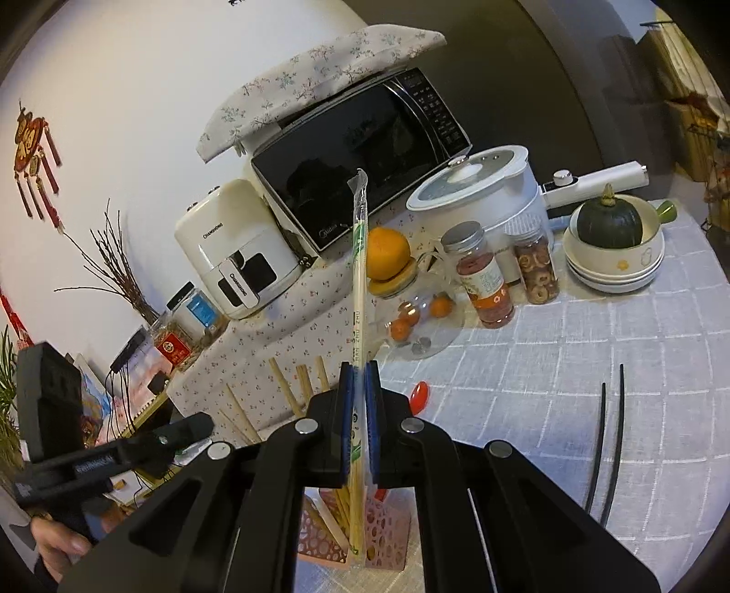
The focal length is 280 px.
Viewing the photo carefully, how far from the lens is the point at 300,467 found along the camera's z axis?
65 mm

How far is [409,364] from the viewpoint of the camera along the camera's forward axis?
425 millimetres

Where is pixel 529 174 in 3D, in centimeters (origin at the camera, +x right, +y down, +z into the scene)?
(25.1, -18.9, 33.0)

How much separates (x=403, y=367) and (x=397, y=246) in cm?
18.7

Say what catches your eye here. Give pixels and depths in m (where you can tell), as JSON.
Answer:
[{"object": "holder", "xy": [392, 538], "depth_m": 0.190}, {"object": "green squash", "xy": [609, 223]}, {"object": "orange", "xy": [387, 255], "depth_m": 0.370}, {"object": "microwave", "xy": [360, 158], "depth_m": 0.516}, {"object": "white pot", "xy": [484, 191], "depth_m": 0.324}]

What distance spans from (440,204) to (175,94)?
92.8cm

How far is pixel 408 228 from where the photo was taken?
632 mm

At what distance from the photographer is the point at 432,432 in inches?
2.95

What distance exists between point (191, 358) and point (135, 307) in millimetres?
329

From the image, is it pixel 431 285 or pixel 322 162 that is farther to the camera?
pixel 322 162

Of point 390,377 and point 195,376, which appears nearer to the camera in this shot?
point 390,377

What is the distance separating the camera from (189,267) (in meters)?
0.779

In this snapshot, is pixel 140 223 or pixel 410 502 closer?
pixel 410 502

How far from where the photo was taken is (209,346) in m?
0.626

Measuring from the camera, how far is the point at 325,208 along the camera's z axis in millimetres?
534

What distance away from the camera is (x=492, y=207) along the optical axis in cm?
33.2

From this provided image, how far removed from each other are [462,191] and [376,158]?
0.254 metres

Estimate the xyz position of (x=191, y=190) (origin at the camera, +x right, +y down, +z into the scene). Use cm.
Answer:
(-52.4, -34.7, 71.1)
